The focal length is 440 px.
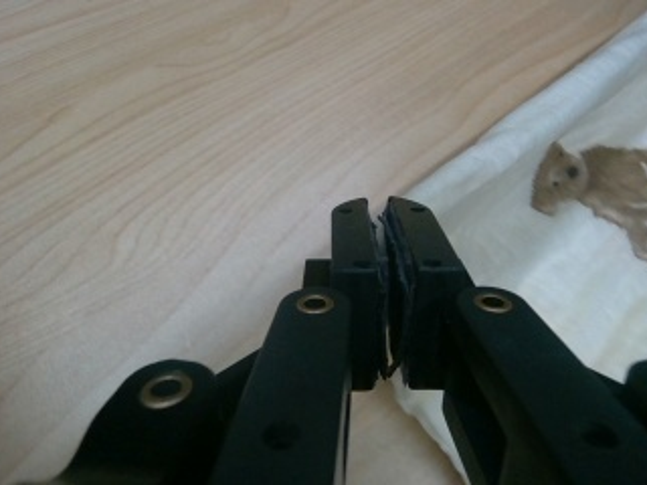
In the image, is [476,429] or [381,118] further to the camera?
[381,118]

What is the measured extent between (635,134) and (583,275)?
8.5 centimetres

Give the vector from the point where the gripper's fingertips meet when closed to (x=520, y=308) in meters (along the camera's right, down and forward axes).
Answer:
(0.018, 0.009, -0.038)

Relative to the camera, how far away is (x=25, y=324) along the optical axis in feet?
0.51

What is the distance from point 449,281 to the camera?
0.08 m

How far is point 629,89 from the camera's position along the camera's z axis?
0.21 m

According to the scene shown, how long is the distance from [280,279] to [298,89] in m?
0.10

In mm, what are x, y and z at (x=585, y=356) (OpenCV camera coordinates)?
(97, 42, 157)

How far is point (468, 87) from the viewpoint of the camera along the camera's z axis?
0.22 metres

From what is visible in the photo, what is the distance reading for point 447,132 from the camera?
0.666 ft

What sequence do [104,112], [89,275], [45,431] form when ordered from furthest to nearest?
[104,112] → [89,275] → [45,431]

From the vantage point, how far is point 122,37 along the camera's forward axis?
221 millimetres

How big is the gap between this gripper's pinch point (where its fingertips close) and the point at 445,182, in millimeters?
77

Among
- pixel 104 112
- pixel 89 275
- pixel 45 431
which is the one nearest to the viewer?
pixel 45 431

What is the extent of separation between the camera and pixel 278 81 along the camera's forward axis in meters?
0.21

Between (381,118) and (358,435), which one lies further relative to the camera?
(381,118)

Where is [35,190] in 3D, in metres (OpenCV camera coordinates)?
(-0.115, -0.021, 0.180)

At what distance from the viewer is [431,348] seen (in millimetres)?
85

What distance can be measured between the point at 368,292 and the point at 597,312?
0.414 ft

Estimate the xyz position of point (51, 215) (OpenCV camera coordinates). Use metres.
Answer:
(-0.106, -0.011, 0.176)

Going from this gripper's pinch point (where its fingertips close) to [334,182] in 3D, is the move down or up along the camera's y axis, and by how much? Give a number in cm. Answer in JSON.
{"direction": "up", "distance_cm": 2.7}

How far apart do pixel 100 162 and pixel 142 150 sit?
0.057ft

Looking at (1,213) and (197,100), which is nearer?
(1,213)

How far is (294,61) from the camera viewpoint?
21.9cm

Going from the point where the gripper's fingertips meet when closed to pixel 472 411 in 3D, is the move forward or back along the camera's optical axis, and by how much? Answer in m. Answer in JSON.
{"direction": "back", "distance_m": 0.039}

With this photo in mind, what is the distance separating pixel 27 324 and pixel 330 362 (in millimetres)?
139

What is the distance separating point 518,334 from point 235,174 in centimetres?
14.5
